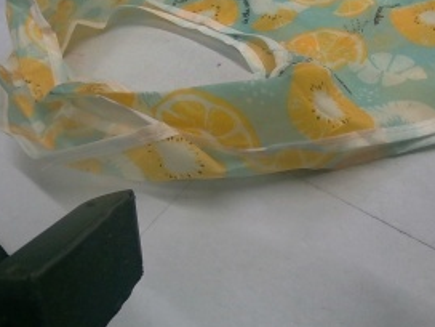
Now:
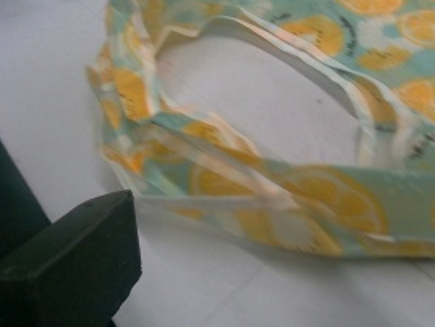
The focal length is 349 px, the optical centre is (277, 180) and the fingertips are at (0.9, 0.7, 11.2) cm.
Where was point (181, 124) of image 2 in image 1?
[74, 87]
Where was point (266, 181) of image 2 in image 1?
[146, 116]
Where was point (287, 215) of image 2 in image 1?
[170, 144]
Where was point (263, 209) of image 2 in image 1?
[150, 143]
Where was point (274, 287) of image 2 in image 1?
[178, 221]
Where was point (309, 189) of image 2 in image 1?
[183, 115]
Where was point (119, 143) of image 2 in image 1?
[33, 128]
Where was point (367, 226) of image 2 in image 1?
[240, 141]
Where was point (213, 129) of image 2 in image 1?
[101, 85]
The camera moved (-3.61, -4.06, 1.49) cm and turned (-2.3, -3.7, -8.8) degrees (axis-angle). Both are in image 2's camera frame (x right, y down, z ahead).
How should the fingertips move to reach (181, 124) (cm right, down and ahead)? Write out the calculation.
Same point in image 1: (74, 87)
Lens distortion: small
Without the rotation = (74, 87) rotated by (2.3, 3.7, 8.8) degrees = (118, 47)
Shift in y = 47 - 124 = -77 px
Pixels from centre = 47 - 180 = -133 px
Depth = (focal length × move down - pixels from centre × move ahead) / shift = (349 × (-4.06) - (-133) × 1.49) / (-77) = (-1416.94 - (-198.17)) / (-77) = -1218.77 / (-77) = 15.8 cm
Right of the camera = (x - centre x) × depth / focal length = (181 - 277) × 15.8 / 349 = -4.3 cm
Down from the camera = (y - centre y) × depth / focal length = (124 - 180) × 15.8 / 349 = -2.5 cm
From the fingertips = (right, down, depth) - fingertips = (-4.3, -2.5, 15.8) - (0.9, 0.7, 11.2) = (-5.2, -3.2, 4.6) cm
Between the fingers? no
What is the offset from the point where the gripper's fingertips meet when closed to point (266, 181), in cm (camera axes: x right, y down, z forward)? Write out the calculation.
Same point in image 1: (146, 116)
Lens distortion: small
Without the rotation = (146, 116) rotated by (2.3, 3.7, 8.8) degrees = (182, 86)
Shift in y = 86 - 181 = -95 px
Pixels from centre = 86 - 180 = -94 px
Depth = (focal length × move down - pixels from centre × move ahead) / shift = (349 × (-4.06) - (-94) × 1.49) / (-95) = (-1416.94 - (-140.06)) / (-95) = -1276.88 / (-95) = 13.4 cm
Right of the camera = (x - centre x) × depth / focal length = (266 - 277) × 13.4 / 349 = -0.4 cm
Down from the camera = (y - centre y) × depth / focal length = (181 - 180) × 13.4 / 349 = 0.0 cm
From the fingertips = (right, down, depth) - fingertips = (-0.4, 0.0, 13.4) - (0.9, 0.7, 11.2) = (-1.3, -0.7, 2.2) cm
Between the fingers? no
